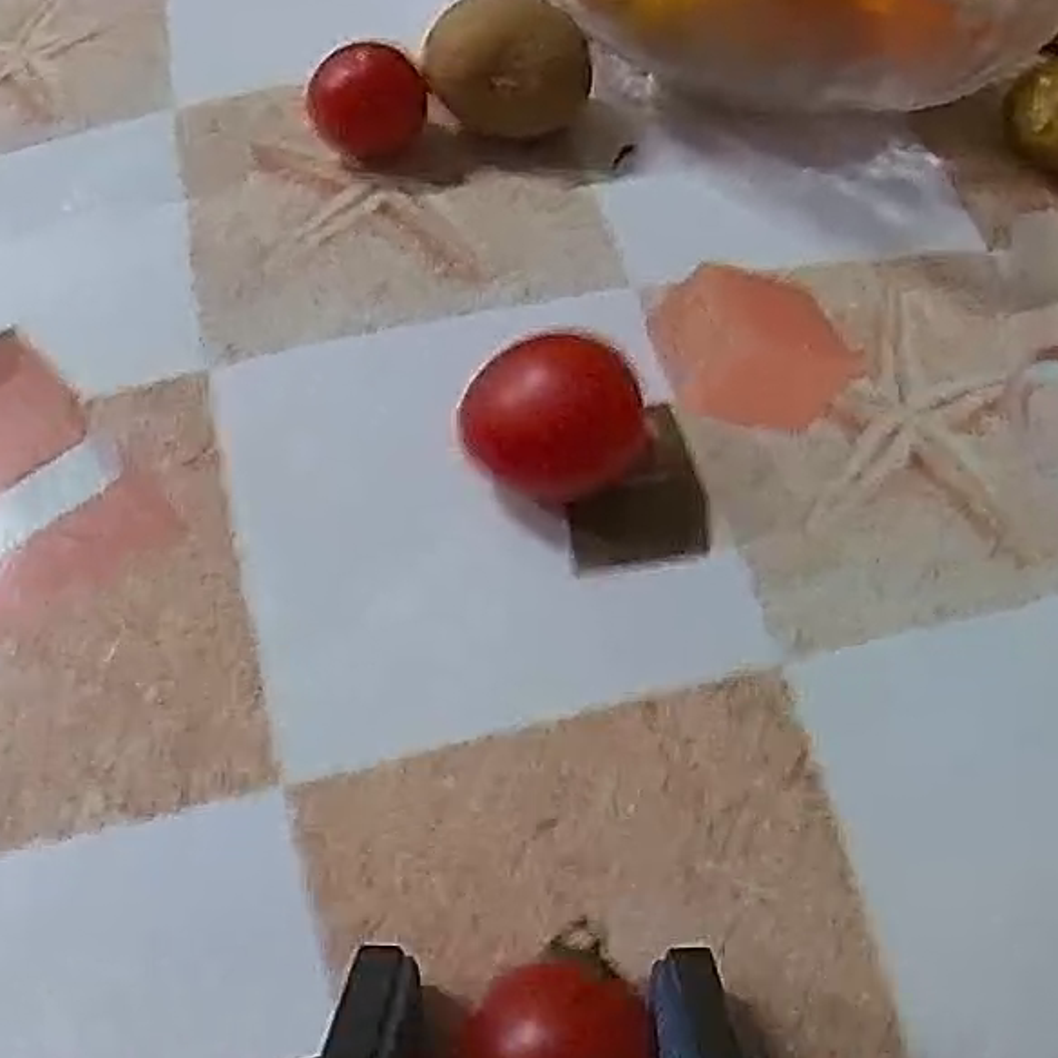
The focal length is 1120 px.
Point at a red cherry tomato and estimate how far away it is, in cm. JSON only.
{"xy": [557, 408], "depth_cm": 13.5}
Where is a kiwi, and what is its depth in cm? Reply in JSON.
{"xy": [506, 57], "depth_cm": 15.5}
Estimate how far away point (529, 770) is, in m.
0.138
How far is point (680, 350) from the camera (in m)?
0.161
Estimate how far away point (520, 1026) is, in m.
0.115
